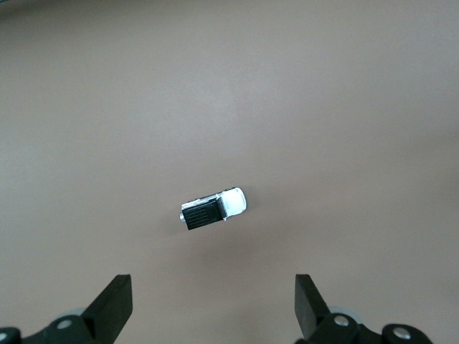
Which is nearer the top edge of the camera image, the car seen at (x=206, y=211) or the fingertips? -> the car seen at (x=206, y=211)
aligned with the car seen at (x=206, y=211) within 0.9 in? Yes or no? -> no
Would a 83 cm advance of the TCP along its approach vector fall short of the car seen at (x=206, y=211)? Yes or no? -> no
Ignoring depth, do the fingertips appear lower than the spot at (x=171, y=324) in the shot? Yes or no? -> no
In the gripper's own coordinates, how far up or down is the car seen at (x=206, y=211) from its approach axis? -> down by 1.5 in
